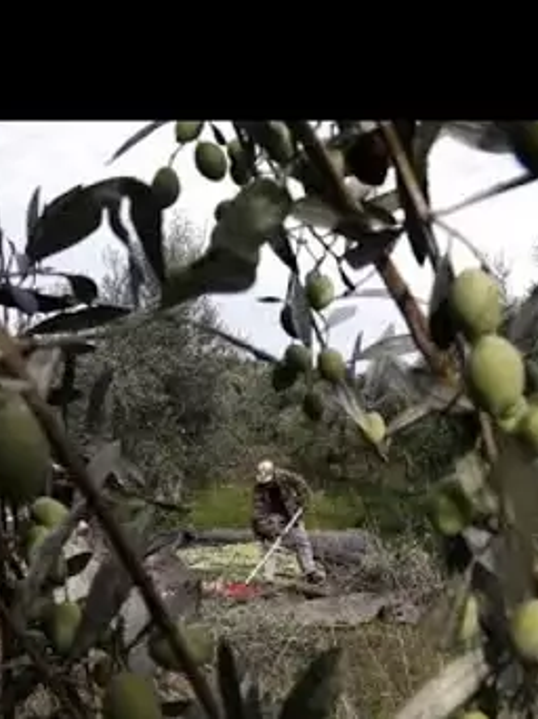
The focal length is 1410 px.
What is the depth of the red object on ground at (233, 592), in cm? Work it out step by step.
Endpoints: (204, 589), (262, 593)
Real span ≈ 26.9 cm
Apparent span = √((262 - 204)² + (593 - 589)²) = 58 px
Depth = focal length · real span / apparent span = 1410 · 26.9 / 58 = 653.9 cm
